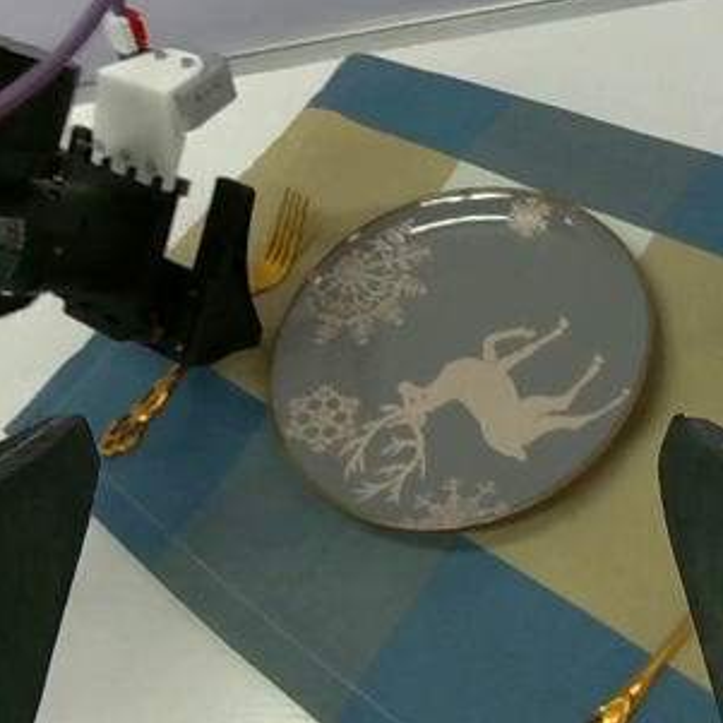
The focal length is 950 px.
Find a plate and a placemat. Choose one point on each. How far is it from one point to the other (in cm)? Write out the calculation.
Plate: pixel (462, 351), depth ≈ 51.9 cm
Placemat: pixel (452, 652), depth ≈ 43.2 cm
Offset across the image ≈ 13.3 cm
Depth offset = 51.9 - 43.2 = 8.7 cm
Total distance = √(offset across the image² + depth offset²) = √(13.3² + 8.7²) = 15.9 cm
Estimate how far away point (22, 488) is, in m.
0.120
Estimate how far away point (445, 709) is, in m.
0.419
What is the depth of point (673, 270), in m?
0.504
